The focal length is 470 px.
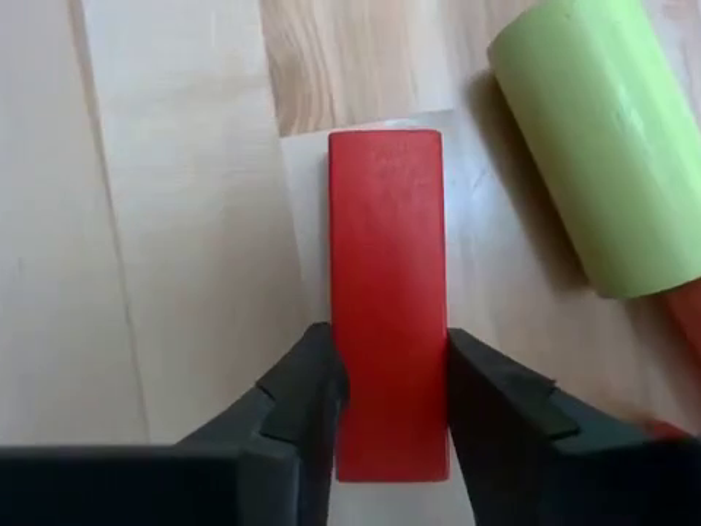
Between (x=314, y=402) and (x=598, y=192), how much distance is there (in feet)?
0.216

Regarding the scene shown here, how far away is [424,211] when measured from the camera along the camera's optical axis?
99 mm

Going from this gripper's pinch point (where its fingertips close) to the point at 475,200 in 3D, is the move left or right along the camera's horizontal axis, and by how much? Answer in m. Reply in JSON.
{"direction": "right", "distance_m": 0.021}

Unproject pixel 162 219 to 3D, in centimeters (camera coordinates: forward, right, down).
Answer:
(11.7, -4.7, -1.1)

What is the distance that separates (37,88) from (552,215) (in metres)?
0.132

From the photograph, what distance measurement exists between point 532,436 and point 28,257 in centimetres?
12.1

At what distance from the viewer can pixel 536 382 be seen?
2.93 inches

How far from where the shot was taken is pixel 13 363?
0.117m

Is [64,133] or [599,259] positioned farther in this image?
[64,133]

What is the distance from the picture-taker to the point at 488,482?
3.14 inches

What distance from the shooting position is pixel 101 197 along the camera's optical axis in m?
0.117

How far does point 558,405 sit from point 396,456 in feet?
0.140

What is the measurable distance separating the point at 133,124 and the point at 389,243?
0.234ft

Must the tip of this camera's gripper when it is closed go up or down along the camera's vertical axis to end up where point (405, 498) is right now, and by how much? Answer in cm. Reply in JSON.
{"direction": "down", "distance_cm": 3.9}

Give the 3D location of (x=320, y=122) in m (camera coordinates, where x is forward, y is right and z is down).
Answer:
(0.116, -0.007, -0.035)

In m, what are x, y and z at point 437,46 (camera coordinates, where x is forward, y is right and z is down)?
(0.116, 0.021, -0.053)

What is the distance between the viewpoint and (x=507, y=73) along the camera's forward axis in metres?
0.096

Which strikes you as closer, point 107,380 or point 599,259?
point 599,259

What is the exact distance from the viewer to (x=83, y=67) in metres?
0.117

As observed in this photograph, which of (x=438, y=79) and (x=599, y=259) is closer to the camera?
(x=599, y=259)

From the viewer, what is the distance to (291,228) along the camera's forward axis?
4.57 inches

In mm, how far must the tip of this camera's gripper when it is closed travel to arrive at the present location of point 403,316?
13

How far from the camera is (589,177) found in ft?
0.297

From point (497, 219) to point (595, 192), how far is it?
27mm

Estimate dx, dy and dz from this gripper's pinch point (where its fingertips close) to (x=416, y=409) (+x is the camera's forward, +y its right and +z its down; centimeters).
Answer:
(-1.1, 0.4, 1.1)
